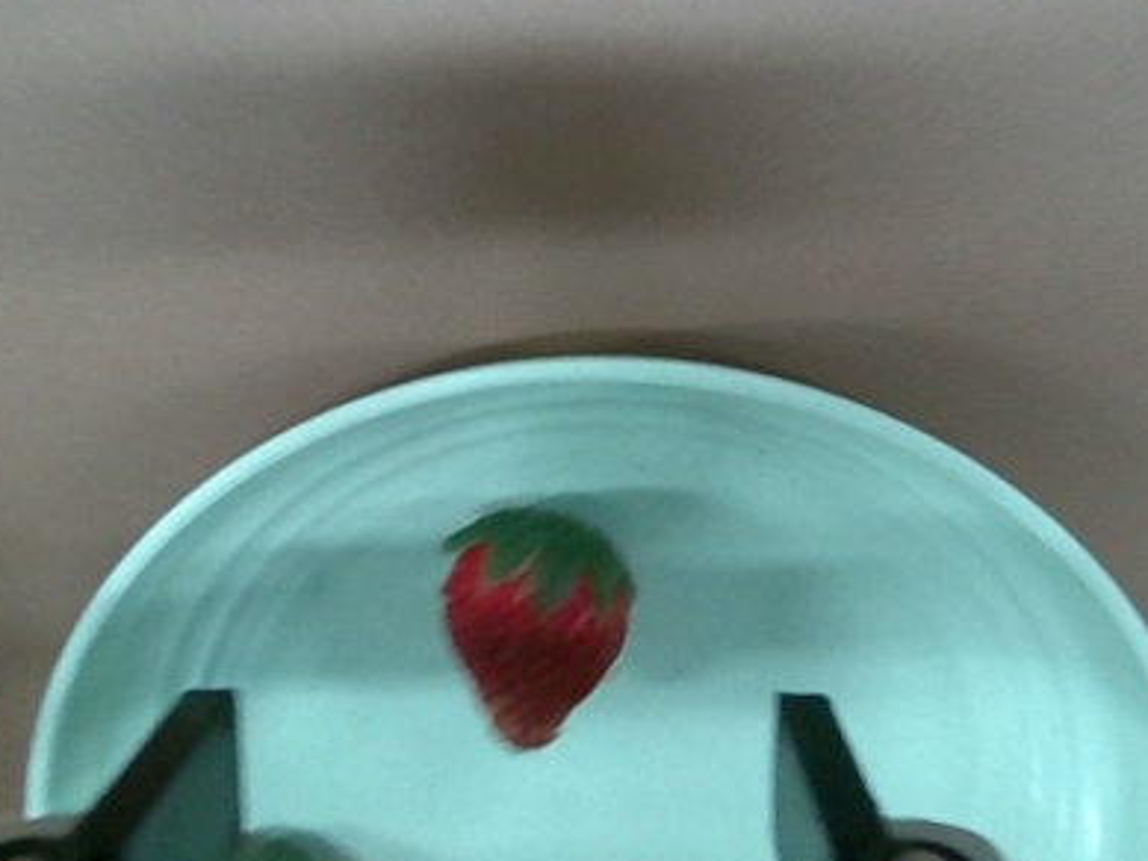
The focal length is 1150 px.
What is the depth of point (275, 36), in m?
0.176
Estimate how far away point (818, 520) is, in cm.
19.1
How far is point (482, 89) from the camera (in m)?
0.178
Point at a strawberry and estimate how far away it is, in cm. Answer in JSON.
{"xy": [541, 594], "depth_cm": 18.1}
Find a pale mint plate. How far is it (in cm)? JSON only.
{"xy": [821, 549], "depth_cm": 19.3}
